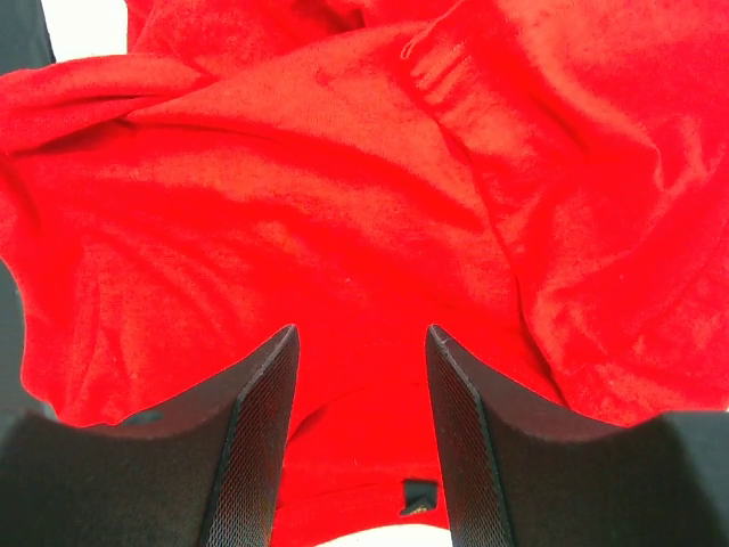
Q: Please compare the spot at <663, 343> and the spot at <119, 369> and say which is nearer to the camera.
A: The spot at <663, 343>
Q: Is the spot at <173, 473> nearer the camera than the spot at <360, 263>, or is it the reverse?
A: The spot at <173, 473>
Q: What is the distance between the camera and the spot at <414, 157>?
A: Approx. 19.3cm
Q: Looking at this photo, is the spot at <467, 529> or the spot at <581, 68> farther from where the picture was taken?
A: The spot at <581, 68>
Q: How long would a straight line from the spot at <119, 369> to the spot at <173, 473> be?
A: Approx. 23.2cm
